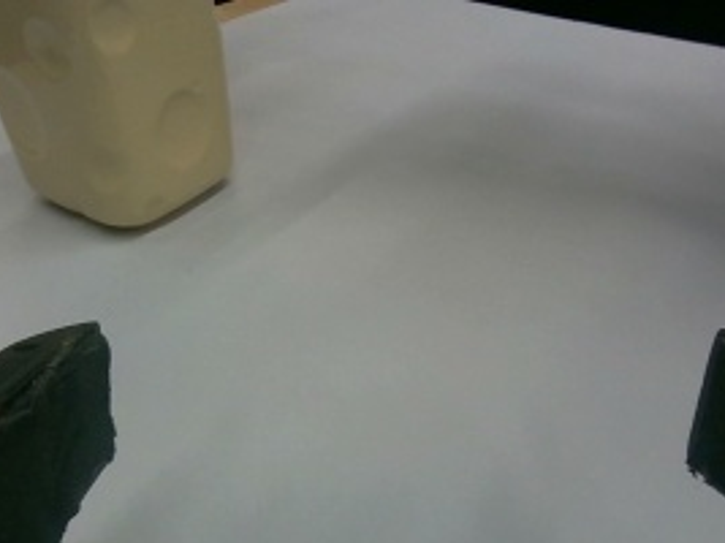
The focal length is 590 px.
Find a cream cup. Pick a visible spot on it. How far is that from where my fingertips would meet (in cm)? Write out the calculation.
Where the fingertips would meet: at (395, 365), depth ≈ 11.4 cm
Cream cup: at (107, 109), depth ≈ 22.9 cm
Forward = object depth - fingertip depth = 22.9 - 11.4 = 11.5 cm
Right of the fingertips ≈ -10.2 cm
Down from the fingertips ≈ -9.2 cm
Total distance = sqrt(forward^2 + right^2 + down^2) = sqrt(11.5^2 + (-10.2)^2 + (-9.2)^2) = 17.9 cm
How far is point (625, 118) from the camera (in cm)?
38.5
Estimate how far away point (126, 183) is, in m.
0.251
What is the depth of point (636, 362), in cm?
22.0
